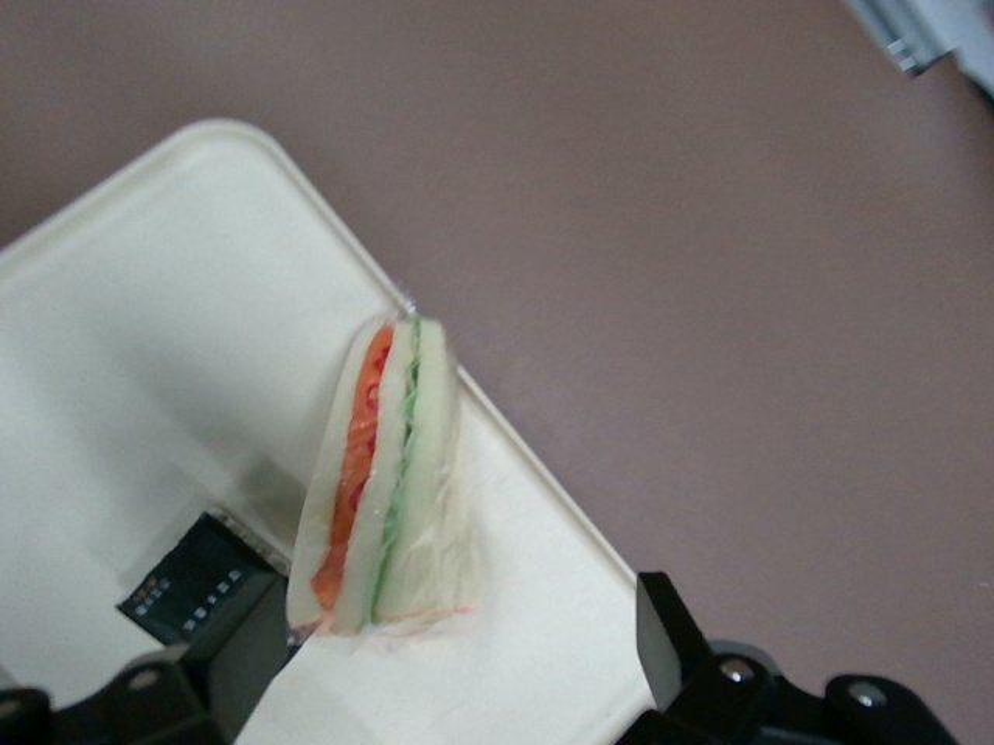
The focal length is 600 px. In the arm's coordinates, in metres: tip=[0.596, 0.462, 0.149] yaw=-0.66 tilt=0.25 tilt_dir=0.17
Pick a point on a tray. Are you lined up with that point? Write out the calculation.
Tray: at (139, 312)
Spot straight below the gripper: (438, 498)
Error right in the image ≈ -0.144 m
Error up in the image ≈ 0.093 m
Image right, in the arm's axes = (cos(yaw), sin(yaw)) = (cos(-0.66), sin(-0.66)) = (0.790, -0.613)
Image up, in the arm's axes = (-sin(yaw), cos(yaw)) = (0.613, 0.790)
Move = error right × image right + error up × image up = -0.144 × (0.790, -0.613) + 0.093 × (0.613, 0.790) = (-0.057, 0.162) m
Goal = tip + move = (0.596, 0.462) + (-0.057, 0.162) = (0.539, 0.624) m
Length of the move = √((-0.057)² + 0.162²) = 0.172 m
Lined up (within 0.02 m)? 0.172 ≥ 0.02, so no
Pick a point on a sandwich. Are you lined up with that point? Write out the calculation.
Sandwich: at (381, 488)
Spot straight below the gripper: (438, 498)
Error right in the image ≈ -0.027 m
Error up in the image ≈ 0.008 m
Image right, in the arm's axes = (cos(yaw), sin(yaw)) = (cos(-0.66), sin(-0.66)) = (0.790, -0.613)
Image up, in the arm's axes = (-sin(yaw), cos(yaw)) = (0.613, 0.790)
Move = error right × image right + error up × image up = -0.027 × (0.790, -0.613) + 0.008 × (0.613, 0.790) = (-0.016, 0.023) m
Goal = tip + move = (0.596, 0.462) + (-0.016, 0.023) = (0.580, 0.485) m
Length of the move = √((-0.016)² + 0.023²) = 0.028 m
Lined up (within 0.02 m)? 0.028 ≥ 0.02, so no
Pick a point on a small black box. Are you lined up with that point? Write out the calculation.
Small black box: at (194, 582)
Spot straight below the gripper: (438, 498)
Error right in the image ≈ -0.109 m
Error up in the image ≈ -0.031 m
Image right, in the arm's axes = (cos(yaw), sin(yaw)) = (cos(-0.66), sin(-0.66)) = (0.790, -0.613)
Image up, in the arm's axes = (-sin(yaw), cos(yaw)) = (0.613, 0.790)
Move = error right × image right + error up × image up = -0.109 × (0.790, -0.613) + (-0.031) × (0.613, 0.790) = (-0.105, 0.042) m
Goal = tip + move = (0.596, 0.462) + (-0.105, 0.042) = (0.491, 0.504) m
Length of the move = √((-0.105)² + 0.042²) = 0.113 m
Lined up (within 0.02 m)? 0.113 ≥ 0.02, so no
